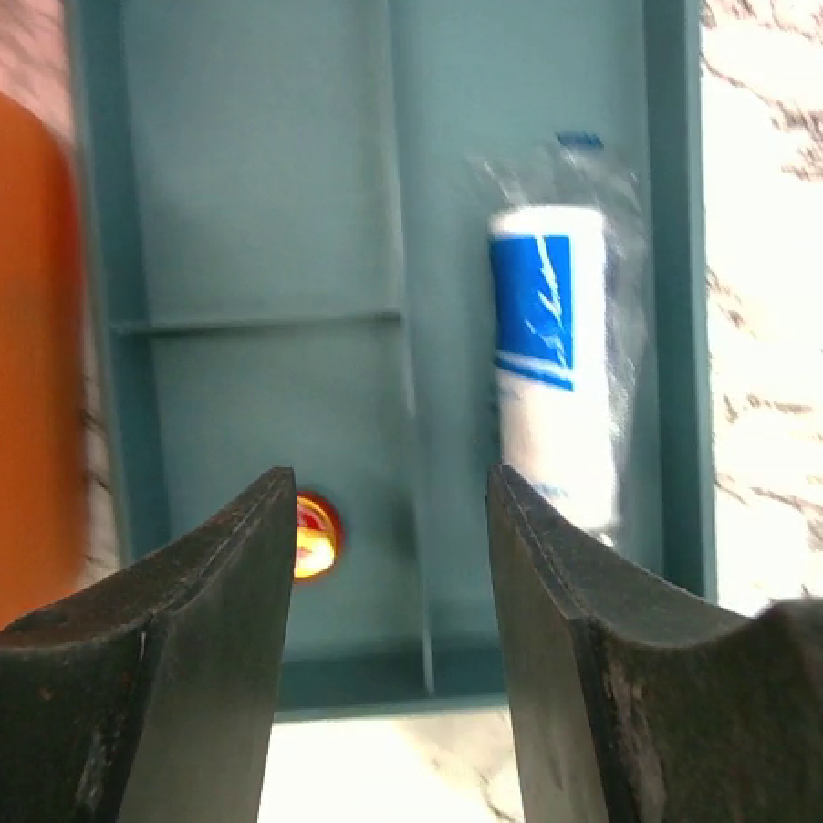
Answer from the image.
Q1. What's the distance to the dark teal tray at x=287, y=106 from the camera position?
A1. 20 centimetres.

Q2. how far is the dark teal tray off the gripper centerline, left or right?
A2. Left: 3 centimetres.

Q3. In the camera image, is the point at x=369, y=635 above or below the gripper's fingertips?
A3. Below.

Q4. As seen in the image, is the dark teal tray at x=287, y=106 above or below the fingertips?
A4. Above.

